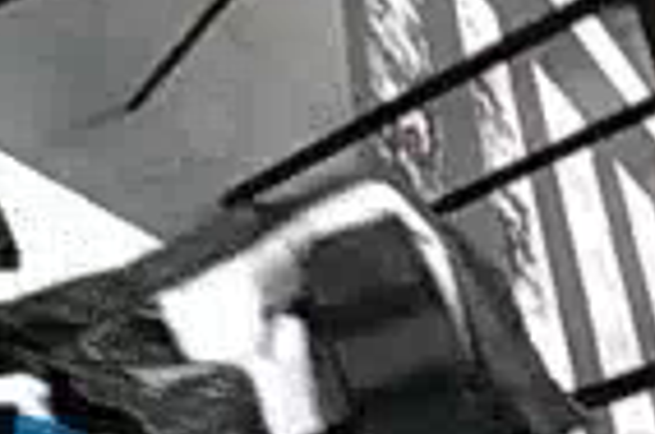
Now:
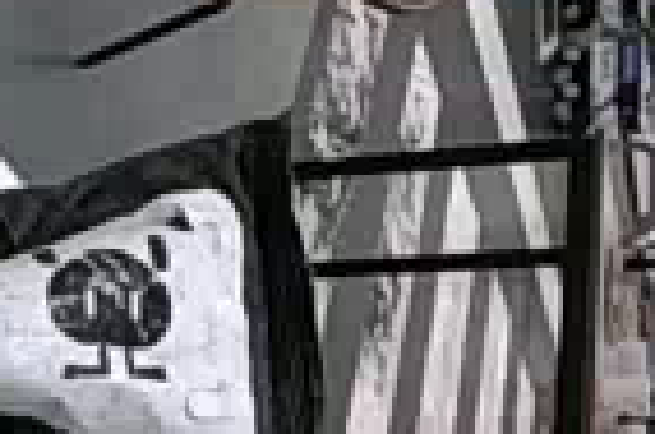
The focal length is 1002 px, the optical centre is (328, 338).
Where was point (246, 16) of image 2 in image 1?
[272, 5]
